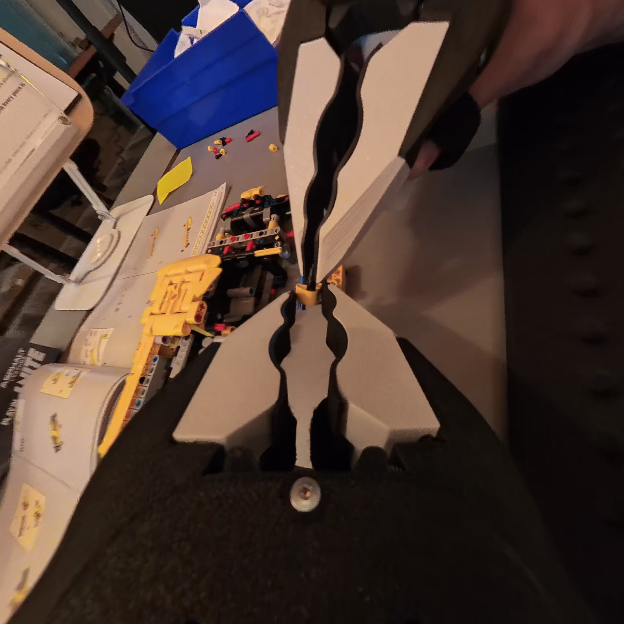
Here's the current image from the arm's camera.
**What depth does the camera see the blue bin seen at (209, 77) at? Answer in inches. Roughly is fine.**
14 in.

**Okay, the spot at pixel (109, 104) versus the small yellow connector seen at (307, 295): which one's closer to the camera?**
The small yellow connector seen at (307, 295).

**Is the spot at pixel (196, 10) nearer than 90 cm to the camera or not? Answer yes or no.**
Yes.

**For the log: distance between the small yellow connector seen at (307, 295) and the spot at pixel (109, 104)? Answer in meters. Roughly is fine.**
3.80 m.

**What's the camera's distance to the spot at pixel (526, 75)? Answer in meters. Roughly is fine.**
0.12 m.

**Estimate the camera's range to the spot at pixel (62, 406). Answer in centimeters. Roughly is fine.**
25 cm.

